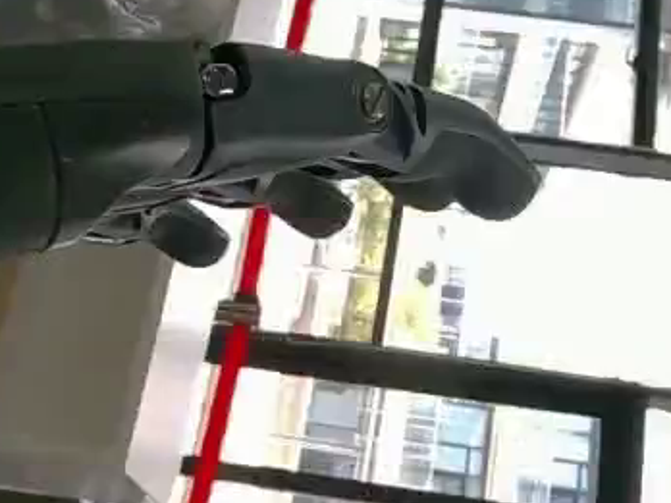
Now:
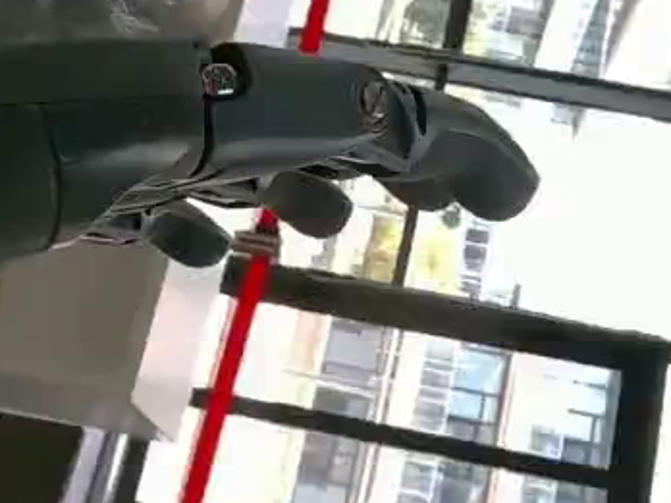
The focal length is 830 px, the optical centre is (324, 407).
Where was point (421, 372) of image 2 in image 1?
[404, 429]
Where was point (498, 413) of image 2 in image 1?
[484, 466]
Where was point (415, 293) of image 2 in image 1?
[393, 352]
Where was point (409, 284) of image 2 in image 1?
[387, 342]
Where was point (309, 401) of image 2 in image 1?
[295, 463]
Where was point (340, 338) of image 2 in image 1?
[322, 399]
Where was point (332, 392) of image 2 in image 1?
[318, 453]
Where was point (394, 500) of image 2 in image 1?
out of view
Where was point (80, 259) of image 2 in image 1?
[70, 337]
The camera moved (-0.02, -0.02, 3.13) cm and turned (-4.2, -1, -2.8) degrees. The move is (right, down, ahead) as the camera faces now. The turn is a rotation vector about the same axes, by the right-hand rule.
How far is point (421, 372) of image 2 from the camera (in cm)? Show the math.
Same point in image 1: (404, 429)
Lens distortion: small
Corrected for the turn = (404, 429) rotated by (4.2, 1, 2.8) degrees = (419, 372)
Disparity in x = 419 - 421 = -2 px, too small to triangulate
Depth ≈ 336.3 cm
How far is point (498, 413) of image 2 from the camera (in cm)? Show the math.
Same point in image 1: (484, 466)
Lens distortion: small
Corrected for the turn = (484, 466) rotated by (4.2, 1, 2.8) degrees = (497, 413)
Disparity in x = 497 - 498 = -1 px, too small to triangulate
Depth ≈ 330.4 cm
